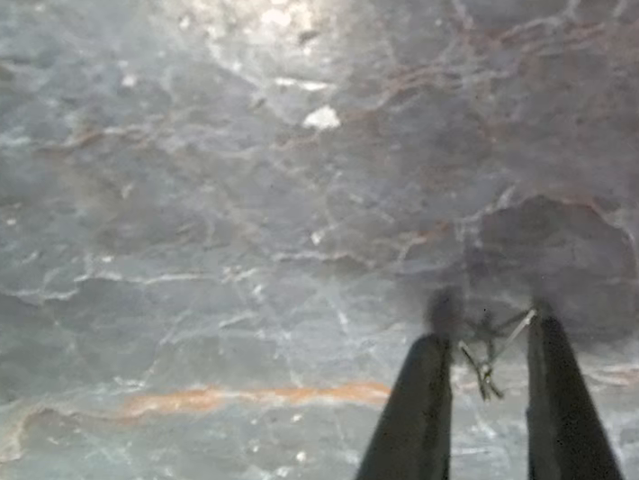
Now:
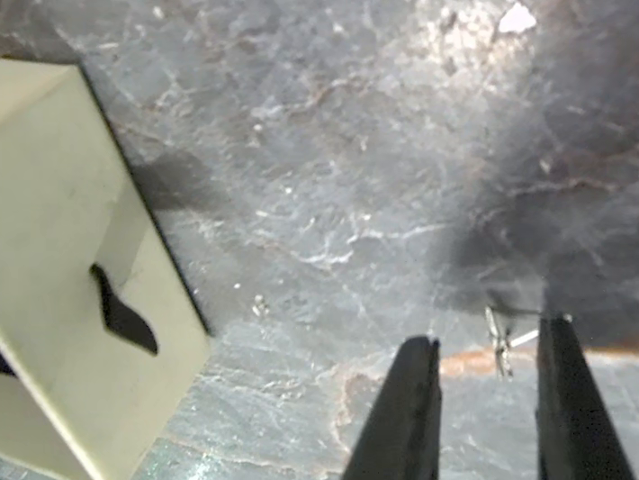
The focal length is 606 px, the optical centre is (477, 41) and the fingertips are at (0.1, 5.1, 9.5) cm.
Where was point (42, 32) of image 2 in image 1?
out of view
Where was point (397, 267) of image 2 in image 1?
[130, 309]
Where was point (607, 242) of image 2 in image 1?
[355, 306]
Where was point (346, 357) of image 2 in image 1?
[34, 392]
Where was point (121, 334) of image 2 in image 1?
out of view
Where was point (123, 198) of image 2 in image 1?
out of view
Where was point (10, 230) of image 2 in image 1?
out of view
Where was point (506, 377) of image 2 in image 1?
[223, 413]
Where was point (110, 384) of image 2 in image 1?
out of view
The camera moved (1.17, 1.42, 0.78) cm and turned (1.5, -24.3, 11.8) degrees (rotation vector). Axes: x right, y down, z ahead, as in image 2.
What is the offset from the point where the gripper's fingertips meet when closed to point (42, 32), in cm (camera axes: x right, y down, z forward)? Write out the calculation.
In image 1: out of view, so can't triangulate
Estimated depth ≈ 10.4 cm
Right of the camera = (x − centre x) × depth / focal length = (42 − 477) × 10.4 / 606 = -7.5 cm
Down from the camera = (y − centre y) × depth / focal length = (32 − 41) × 10.4 / 606 = -0.2 cm
From the fingertips = (right, down, depth) − fingertips = (-7.5, -0.2, 10.4) − (0.1, 5.1, 9.5) = (-7.6, -5.3, 0.9) cm
Between the fingers? no
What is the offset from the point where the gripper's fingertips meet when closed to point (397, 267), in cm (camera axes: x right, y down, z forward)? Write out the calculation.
In image 1: (130, 309)
Lens distortion: small
Without the rotation = (130, 309) rotated by (-1.5, 24.3, -11.8) degrees = (470, 330)
Parallax in x = 470 − 397 = 73 px
Pixels from centre = 470 − 477 = -7 px
Depth = (focal length × move right − pixels from centre × move ahead) / parallax = (606 × 1.17 − (-7) × 0.78) / 73 = (709.02 − (-5.46)) / 73 = 714.48 / 73 = 9.8 cm
Right of the camera ≈ -1.3 cm
Down from the camera ≈ 3.4 cm
From the fingertips = (right, down, depth) − fingertips = (-1.3, 3.4, 9.8) − (0.1, 5.1, 9.5) = (-1.4, -1.7, 0.3) cm
Between the fingers? maybe
